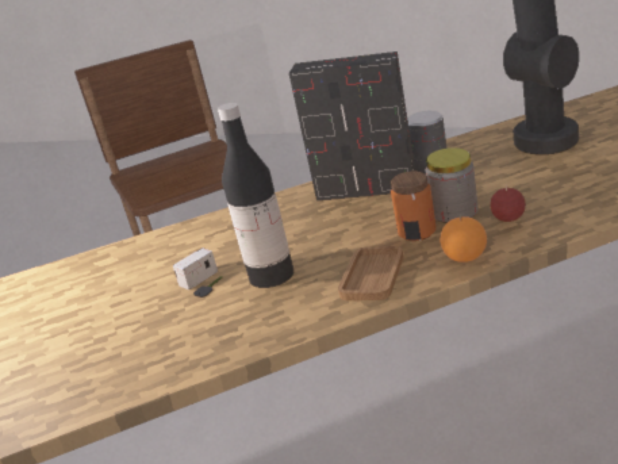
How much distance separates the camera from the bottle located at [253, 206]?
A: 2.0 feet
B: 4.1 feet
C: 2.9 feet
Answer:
B: 4.1 feet
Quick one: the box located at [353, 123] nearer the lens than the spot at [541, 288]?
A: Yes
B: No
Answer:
A: Yes
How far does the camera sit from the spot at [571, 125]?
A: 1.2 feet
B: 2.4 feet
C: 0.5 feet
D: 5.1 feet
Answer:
D: 5.1 feet
